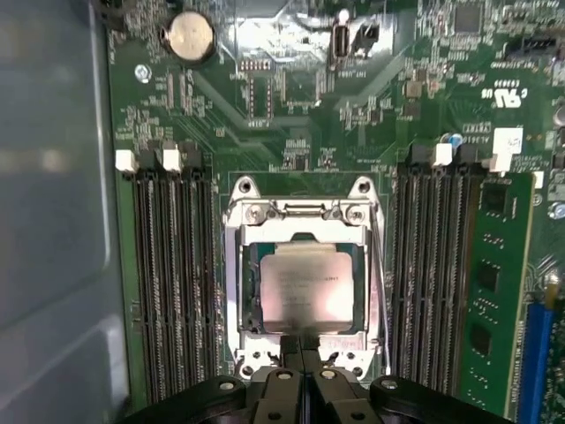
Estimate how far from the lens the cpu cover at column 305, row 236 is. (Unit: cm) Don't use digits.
sixteen centimetres
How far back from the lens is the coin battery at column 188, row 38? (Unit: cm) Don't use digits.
fifteen centimetres
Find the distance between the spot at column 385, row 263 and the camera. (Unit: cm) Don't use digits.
seventeen centimetres
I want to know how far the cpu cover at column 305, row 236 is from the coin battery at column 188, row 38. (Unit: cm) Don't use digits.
ten centimetres
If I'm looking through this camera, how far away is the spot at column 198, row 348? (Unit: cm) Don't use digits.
eighteen centimetres
